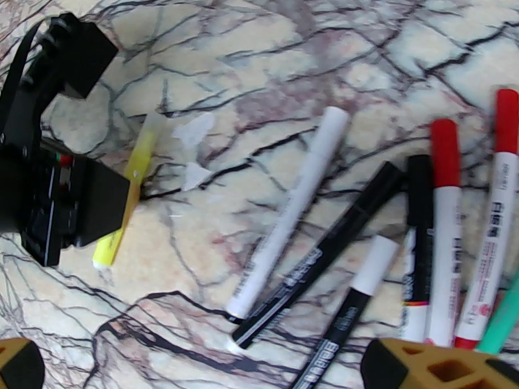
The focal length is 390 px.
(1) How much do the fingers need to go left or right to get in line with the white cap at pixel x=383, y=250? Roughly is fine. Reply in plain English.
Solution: From here, 91 mm right.
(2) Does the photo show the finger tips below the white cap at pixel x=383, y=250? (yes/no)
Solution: Yes.
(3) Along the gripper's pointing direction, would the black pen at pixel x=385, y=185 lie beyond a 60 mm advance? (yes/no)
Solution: Yes
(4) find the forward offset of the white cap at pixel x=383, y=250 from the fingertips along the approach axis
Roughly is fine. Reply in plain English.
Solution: About 79 mm along the axis.
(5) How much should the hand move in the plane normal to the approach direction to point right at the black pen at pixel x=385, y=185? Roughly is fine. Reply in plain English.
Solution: Move 96 mm right and 21 mm down.
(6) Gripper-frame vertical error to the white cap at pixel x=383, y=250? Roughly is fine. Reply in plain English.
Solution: Move 46 mm down.
